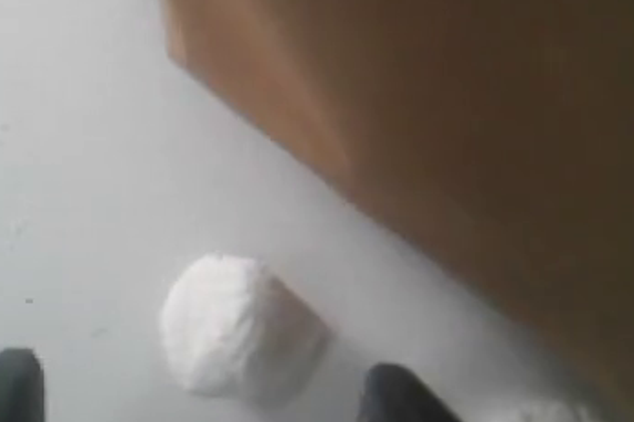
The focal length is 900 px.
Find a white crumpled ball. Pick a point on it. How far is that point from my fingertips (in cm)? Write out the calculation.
Where the fingertips would meet: at (201, 421), depth ≈ 12.0 cm
White crumpled ball: at (243, 324), depth ≈ 12.6 cm
Ahead = object depth - fingertip depth = 12.6 - 12.0 = 0.6 cm
Right of the fingertips ≈ 0.6 cm
Down from the fingertips ≈ -1.2 cm
Straight-line distance = √(ahead² + right² + down²) = √(0.6² + 0.6² + (-1.2)²) = 1.5 cm
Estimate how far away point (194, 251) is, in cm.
14.5
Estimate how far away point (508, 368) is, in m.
0.139
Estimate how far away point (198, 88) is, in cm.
14.6
